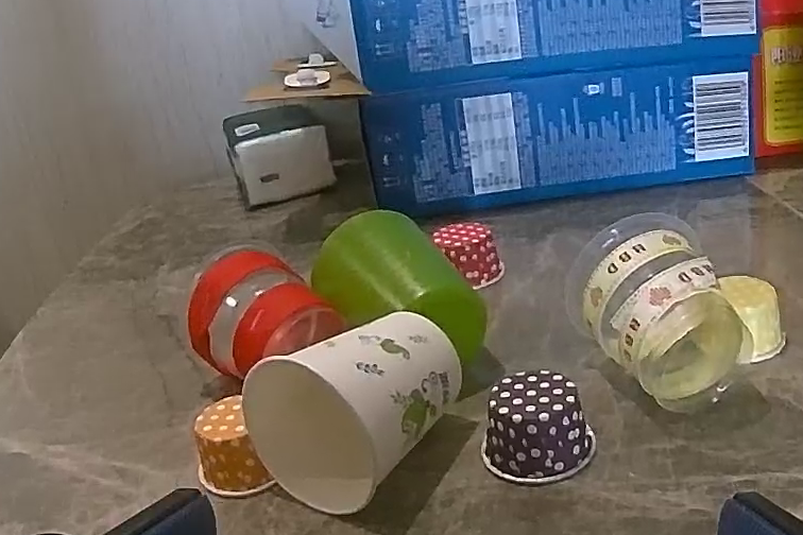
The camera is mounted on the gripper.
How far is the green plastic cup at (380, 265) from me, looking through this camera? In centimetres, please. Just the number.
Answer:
39.0
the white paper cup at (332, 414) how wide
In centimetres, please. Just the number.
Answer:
5.9
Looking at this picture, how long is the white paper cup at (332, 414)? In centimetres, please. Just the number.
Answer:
9.4
